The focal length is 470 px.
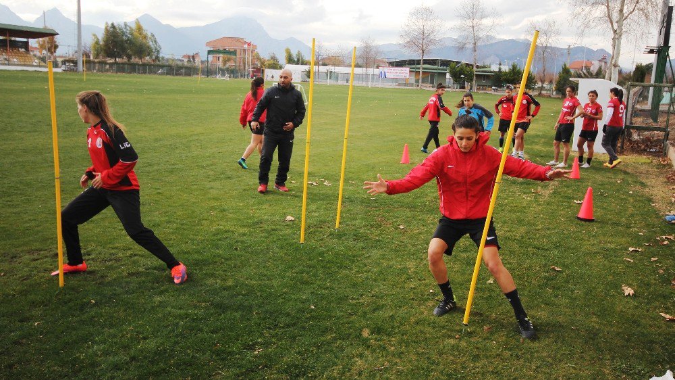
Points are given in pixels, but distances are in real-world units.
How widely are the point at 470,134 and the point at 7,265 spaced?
561 centimetres

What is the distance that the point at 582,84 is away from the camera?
56.7 feet

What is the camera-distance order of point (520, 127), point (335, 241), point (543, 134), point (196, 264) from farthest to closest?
point (543, 134)
point (520, 127)
point (335, 241)
point (196, 264)

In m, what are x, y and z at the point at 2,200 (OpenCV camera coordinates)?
(-5.77, 0.18, 8.06)

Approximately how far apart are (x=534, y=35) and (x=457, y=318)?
2888mm

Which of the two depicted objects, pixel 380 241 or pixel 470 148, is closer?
pixel 470 148

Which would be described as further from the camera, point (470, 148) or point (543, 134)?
point (543, 134)

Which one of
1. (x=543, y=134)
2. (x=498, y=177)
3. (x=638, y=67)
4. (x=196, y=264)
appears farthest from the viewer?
(x=638, y=67)

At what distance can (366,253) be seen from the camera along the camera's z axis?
6695 millimetres

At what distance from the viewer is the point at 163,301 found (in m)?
5.05

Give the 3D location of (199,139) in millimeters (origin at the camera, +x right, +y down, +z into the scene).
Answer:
(-4594, -1674, 15586)

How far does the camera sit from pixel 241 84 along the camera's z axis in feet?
177

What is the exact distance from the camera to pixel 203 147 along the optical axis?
14359mm

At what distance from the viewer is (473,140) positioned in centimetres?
461

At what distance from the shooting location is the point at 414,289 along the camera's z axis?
221 inches

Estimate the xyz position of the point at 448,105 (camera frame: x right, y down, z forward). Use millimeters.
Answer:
(9032, -6836, 38094)

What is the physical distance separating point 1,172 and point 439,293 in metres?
9.41

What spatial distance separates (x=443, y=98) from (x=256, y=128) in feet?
127

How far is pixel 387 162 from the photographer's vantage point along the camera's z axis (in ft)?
44.9

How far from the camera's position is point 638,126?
17125 mm

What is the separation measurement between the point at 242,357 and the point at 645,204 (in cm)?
944

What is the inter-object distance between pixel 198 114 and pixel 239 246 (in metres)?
16.8

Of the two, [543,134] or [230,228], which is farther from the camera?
[543,134]
